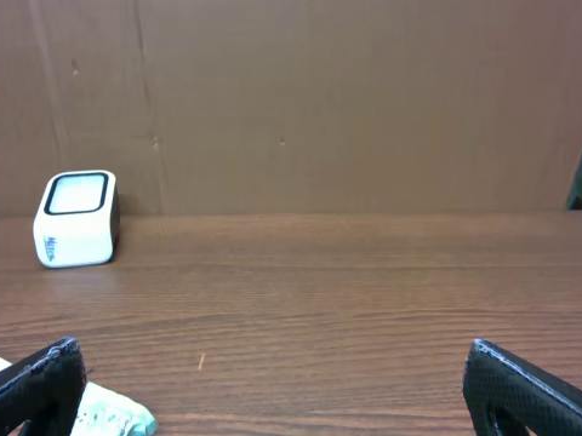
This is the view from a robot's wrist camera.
Prompt: From the camera's point of view, which is nearer: point [217, 367] or point [391, 244]?
Response: Point [217, 367].

Prompt: Is point [312, 344] nearer to the camera than point [386, 30], or the other way round?
Response: Point [312, 344].

Prompt: Camera distance of point [90, 67]? I need it in cm.
Response: ~54.4 centimeters.

Prompt: Depth reading at point [275, 141]? I need it in cm.
Response: ~60.7 centimeters.

